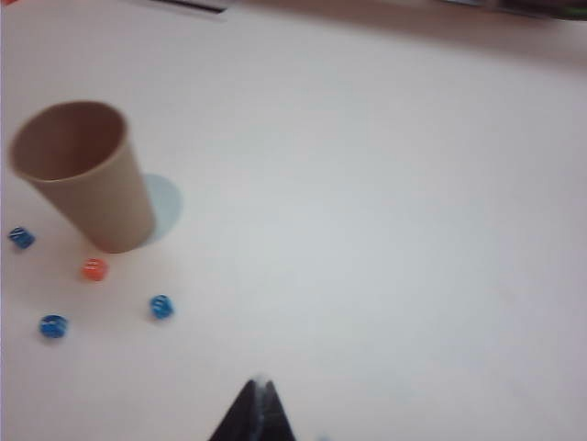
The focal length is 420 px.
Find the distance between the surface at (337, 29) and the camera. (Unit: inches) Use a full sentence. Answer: The range from the camera to the surface at (337, 29) is 20.1 inches.
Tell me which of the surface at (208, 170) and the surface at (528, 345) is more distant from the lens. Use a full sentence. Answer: As for the surface at (208, 170) and the surface at (528, 345), the farther away is the surface at (208, 170).
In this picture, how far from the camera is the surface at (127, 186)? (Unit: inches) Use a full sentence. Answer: The distance from the camera to the surface at (127, 186) comes out to 10.8 inches.
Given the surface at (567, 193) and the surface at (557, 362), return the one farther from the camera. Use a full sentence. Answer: In terms of distance to the camera, between the surface at (567, 193) and the surface at (557, 362) the larger belongs to the surface at (567, 193).
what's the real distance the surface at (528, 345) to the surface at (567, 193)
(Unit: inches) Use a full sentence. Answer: The segment joining the surface at (528, 345) and the surface at (567, 193) has a length of 5.9 inches.
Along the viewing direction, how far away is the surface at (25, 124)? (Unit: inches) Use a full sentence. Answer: The camera sees the surface at (25, 124) at a depth of 10.6 inches.
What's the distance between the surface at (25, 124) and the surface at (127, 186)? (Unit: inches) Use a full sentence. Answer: The straight-line distance between the surface at (25, 124) and the surface at (127, 186) is 2.9 inches.
